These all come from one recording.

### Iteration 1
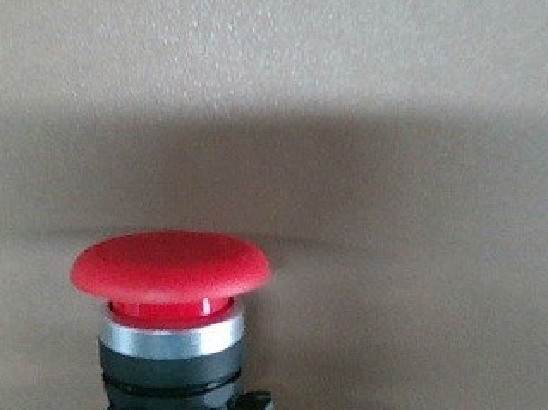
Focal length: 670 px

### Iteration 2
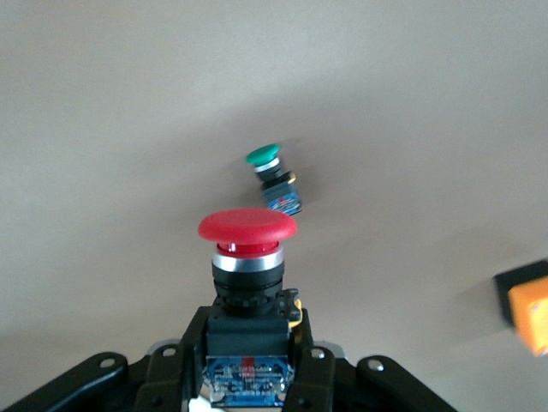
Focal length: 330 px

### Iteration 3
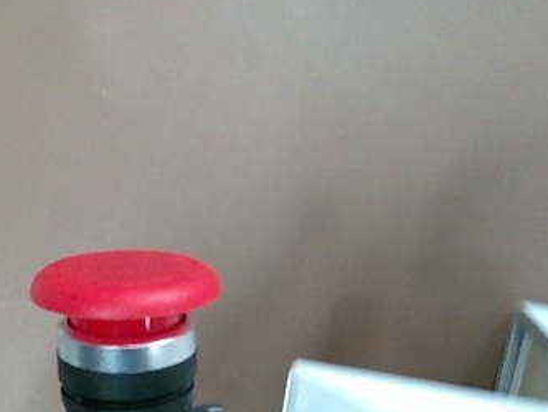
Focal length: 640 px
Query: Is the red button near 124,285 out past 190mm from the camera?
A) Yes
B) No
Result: B
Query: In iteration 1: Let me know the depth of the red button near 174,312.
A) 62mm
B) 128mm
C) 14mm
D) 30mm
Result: B
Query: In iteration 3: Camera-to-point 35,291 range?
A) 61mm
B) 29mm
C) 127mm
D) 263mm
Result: C
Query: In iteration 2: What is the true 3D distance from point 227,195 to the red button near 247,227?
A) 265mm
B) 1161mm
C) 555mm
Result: A
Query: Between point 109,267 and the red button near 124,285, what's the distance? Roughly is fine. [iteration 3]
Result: 14mm
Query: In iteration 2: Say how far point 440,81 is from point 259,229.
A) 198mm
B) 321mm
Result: B
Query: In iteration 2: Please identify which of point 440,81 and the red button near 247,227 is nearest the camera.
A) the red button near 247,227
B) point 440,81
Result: A
